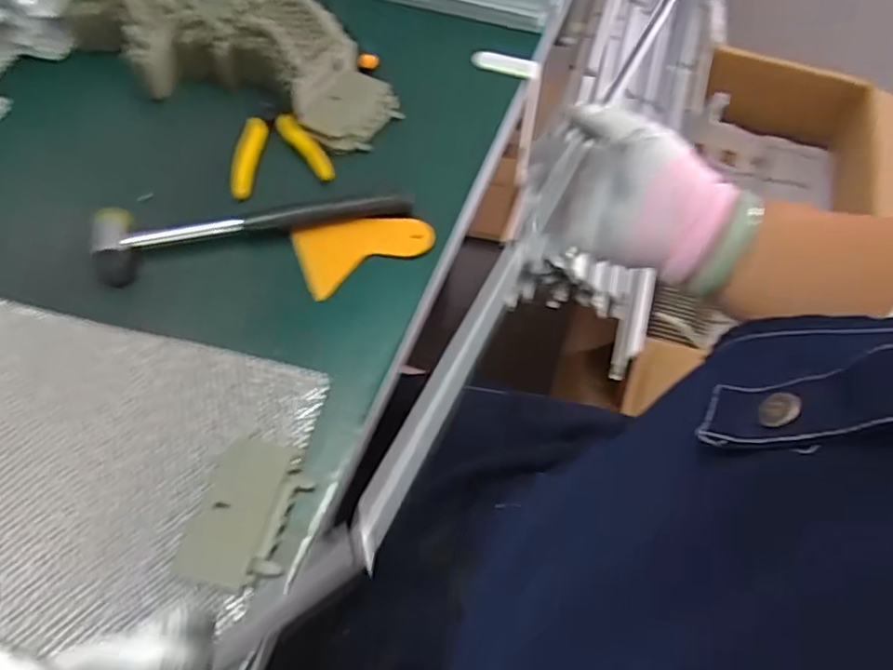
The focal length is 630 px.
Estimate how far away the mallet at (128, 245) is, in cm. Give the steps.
Opposite edges: (92, 226), (409, 214)
True size ≈ 24.4 cm
Size in pixels = sqrt((409 - 92)^2 + (226 - 214)^2) = 317 px
Distance = focal length * true size / size in pixels = 630 * 24.4 / 317 = 48.5 cm
